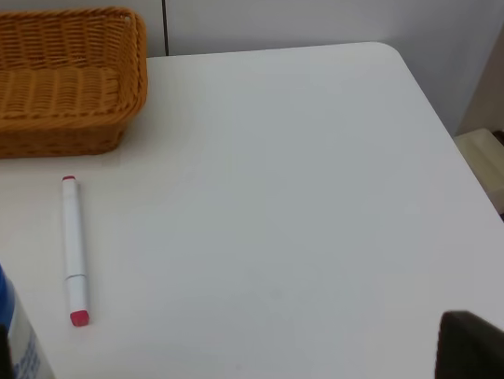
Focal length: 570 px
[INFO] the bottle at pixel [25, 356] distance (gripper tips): 18 centimeters
